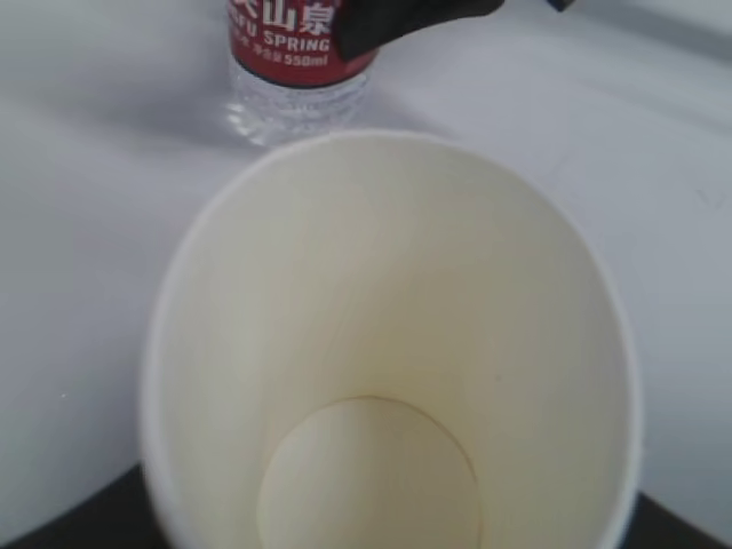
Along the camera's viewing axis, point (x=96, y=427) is 16.6cm out.
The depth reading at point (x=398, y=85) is 28.3cm.
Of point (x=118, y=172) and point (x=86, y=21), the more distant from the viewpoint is point (x=86, y=21).
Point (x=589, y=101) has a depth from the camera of 30.7cm.
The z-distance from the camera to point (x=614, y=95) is 31.3cm.
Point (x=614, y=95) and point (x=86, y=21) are 27.1cm apart.
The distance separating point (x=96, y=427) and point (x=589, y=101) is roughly 27.9cm.
